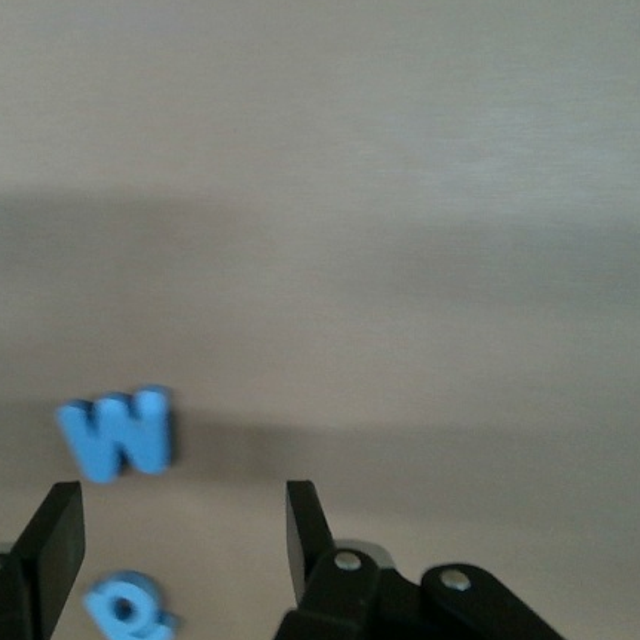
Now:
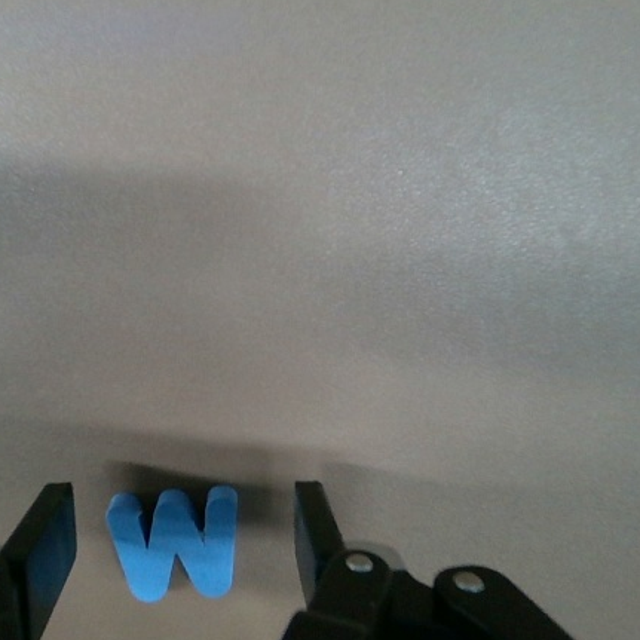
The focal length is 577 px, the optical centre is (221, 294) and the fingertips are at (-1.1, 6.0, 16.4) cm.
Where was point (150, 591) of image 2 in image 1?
[102, 476]
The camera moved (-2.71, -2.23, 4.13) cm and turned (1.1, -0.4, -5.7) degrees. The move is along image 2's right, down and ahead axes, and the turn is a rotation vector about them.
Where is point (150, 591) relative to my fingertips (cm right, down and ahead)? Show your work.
Match in image 1: (102, 476)
Lens distortion: small
Without the rotation = (102, 476) rotated by (-1.1, 0.4, 5.7) degrees = (87, 475)
Parallax in y = 475 - 591 = -116 px
Pixels from centre = 475 - 294 = 181 px
Depth = (focal length × move down - pixels from centre × move ahead) / parallax = (577 × (-2.23) - 181 × 4.13) / (-116) = (-1286.71 - 747.53) / (-116) = -2034.24 / (-116) = 17.5 cm
Right of the camera = (x - centre x) × depth / focal length = (150 - 221) × 17.5 / 577 = -2.2 cm
Down from the camera = (y - centre y) × depth / focal length = (591 - 294) × 17.5 / 577 = 9.0 cm
From the fingertips = (right, down, depth) - fingertips = (-2.2, 9.0, 17.5) - (-1.1, 6.0, 16.4) = (-1.1, 3.0, 1.1) cm
Between the fingers? no
